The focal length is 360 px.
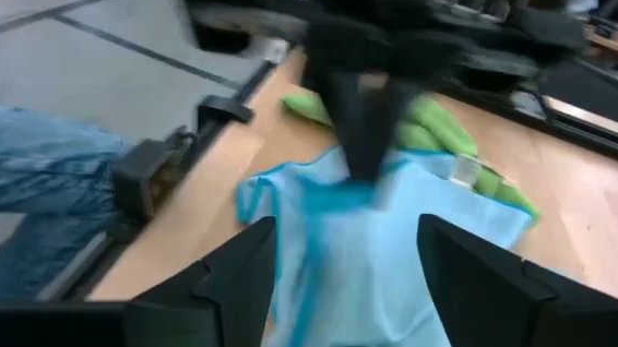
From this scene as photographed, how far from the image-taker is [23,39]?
68.45 inches

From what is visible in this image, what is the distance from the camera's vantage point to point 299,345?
8.89 inches

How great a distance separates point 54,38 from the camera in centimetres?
181.1

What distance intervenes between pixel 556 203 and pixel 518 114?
0.654 feet

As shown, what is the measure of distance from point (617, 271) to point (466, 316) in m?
0.445

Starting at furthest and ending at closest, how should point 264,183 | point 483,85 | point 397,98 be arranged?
point 264,183, point 483,85, point 397,98

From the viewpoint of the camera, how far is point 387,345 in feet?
0.764

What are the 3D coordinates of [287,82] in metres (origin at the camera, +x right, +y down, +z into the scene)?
(-0.030, -0.129, 0.498)

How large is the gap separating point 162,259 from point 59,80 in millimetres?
1740

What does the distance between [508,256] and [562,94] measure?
2204 millimetres

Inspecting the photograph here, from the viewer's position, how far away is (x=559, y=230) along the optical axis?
16.33 inches

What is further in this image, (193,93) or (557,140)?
(193,93)

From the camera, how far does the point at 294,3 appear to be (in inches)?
6.47

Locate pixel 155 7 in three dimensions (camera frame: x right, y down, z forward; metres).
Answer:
(-1.030, -1.118, 2.352)

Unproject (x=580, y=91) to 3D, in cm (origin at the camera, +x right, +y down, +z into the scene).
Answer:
(138.2, -42.0, 175.6)

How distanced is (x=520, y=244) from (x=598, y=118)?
509 millimetres

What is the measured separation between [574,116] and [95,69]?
191.4cm

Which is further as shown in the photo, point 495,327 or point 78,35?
point 78,35

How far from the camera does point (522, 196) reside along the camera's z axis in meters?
0.372

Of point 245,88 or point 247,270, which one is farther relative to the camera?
point 245,88

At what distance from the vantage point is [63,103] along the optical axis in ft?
4.908

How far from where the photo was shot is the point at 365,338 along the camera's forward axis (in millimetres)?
230

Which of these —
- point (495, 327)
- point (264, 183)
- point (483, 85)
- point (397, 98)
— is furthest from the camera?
point (264, 183)
